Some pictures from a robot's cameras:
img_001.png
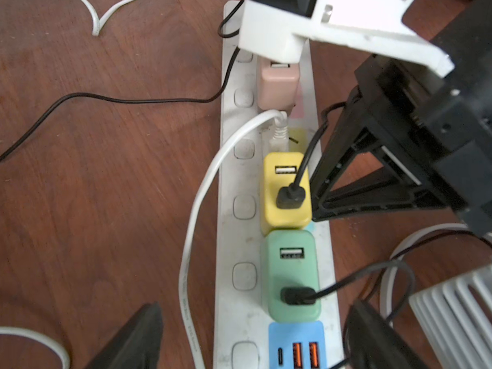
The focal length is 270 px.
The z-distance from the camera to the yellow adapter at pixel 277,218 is 142 mm.
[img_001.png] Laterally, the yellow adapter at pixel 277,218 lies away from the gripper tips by 10 mm right.
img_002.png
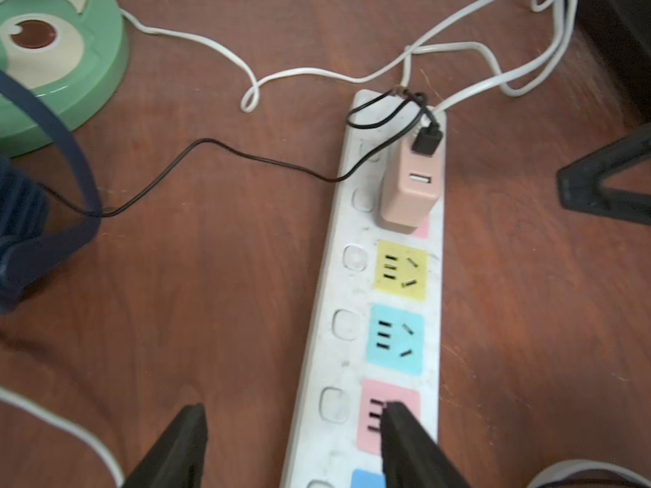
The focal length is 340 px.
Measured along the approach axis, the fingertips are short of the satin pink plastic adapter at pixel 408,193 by 114 mm.
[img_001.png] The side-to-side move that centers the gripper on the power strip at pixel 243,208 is 10 mm left.
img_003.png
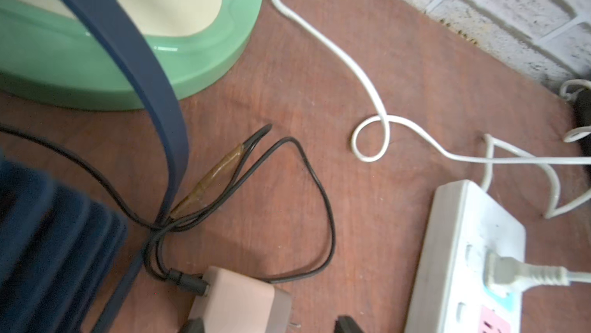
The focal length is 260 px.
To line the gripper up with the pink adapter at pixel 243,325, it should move 15 mm left and 31 mm down.
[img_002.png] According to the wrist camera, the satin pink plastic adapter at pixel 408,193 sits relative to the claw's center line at 13 mm up.
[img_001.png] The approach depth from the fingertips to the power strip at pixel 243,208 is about 87 mm.
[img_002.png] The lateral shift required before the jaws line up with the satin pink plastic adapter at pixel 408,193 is 63 mm right.
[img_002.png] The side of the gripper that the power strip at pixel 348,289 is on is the right.
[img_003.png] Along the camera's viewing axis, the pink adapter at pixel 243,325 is 127 mm out.
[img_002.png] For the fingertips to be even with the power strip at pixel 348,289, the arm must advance 106 mm.
